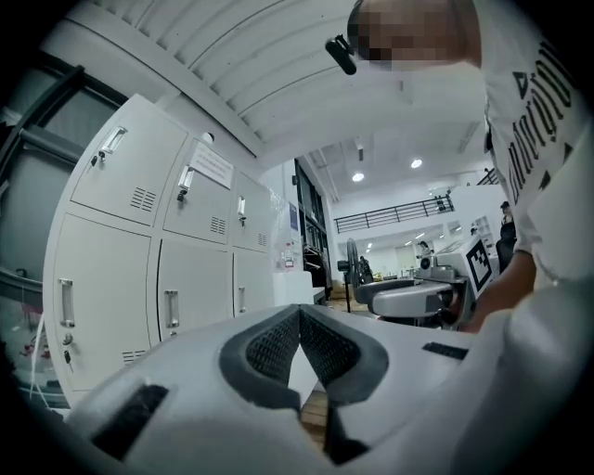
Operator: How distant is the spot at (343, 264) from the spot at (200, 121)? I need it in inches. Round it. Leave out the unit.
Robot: 91
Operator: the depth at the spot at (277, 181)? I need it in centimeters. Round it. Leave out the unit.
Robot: 211
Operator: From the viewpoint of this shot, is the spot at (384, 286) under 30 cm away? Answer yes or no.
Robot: yes
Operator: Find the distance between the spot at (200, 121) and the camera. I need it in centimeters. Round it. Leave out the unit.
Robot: 91
